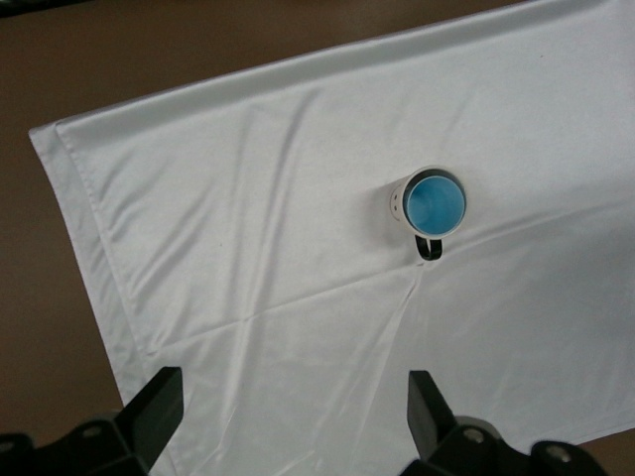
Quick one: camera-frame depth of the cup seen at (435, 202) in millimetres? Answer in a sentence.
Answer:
Measured from the camera, the cup seen at (435, 202) is 553mm away.
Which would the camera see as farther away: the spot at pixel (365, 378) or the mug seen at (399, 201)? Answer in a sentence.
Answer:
Between the spot at pixel (365, 378) and the mug seen at (399, 201), the more distant from the lens is the spot at pixel (365, 378).
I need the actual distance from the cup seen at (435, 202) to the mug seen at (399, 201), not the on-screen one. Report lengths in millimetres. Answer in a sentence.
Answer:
The straight-line distance between the cup seen at (435, 202) and the mug seen at (399, 201) is 84mm.
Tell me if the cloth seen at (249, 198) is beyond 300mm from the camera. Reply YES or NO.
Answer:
YES.
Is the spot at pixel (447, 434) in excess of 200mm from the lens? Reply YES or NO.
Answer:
NO.
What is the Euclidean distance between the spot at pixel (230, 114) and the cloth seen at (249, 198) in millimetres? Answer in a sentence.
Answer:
A string stretched from the spot at pixel (230, 114) to the cloth seen at (249, 198) would measure 123mm.
